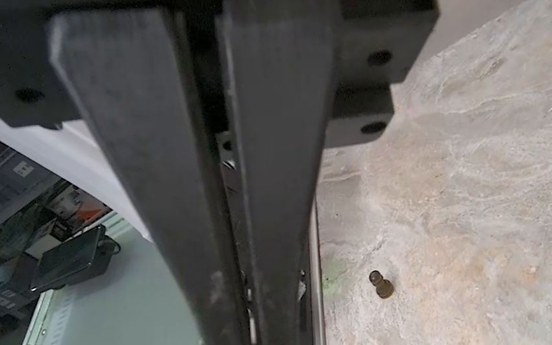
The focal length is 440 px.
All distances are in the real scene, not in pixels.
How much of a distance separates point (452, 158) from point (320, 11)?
39.7 cm

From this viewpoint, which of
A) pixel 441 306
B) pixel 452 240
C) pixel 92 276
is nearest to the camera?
pixel 441 306

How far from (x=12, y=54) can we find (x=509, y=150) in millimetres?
408

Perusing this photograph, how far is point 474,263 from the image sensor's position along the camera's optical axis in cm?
34.6

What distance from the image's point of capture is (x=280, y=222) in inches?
3.06

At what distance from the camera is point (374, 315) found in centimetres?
37.3

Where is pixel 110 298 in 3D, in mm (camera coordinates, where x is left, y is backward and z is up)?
(244, -662, -178)

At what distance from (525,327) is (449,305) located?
2.43 inches

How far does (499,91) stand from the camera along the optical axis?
453 millimetres

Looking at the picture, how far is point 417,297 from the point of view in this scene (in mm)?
359

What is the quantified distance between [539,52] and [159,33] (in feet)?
1.578

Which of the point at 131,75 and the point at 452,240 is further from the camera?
the point at 452,240

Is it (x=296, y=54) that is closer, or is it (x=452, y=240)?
(x=296, y=54)

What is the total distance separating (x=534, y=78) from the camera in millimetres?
436

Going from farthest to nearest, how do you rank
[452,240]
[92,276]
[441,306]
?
1. [92,276]
2. [452,240]
3. [441,306]

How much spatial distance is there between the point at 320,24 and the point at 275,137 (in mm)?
17

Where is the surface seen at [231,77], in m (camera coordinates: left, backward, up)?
(0.007, -0.075, 0.013)

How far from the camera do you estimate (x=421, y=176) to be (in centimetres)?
44.6

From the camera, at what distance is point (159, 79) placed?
7.4cm

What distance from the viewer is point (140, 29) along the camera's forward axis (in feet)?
0.240

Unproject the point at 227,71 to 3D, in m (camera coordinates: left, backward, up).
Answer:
(0.007, -0.076, 0.014)

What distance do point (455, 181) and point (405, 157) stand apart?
0.072m

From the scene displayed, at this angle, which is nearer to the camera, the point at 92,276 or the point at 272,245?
the point at 272,245
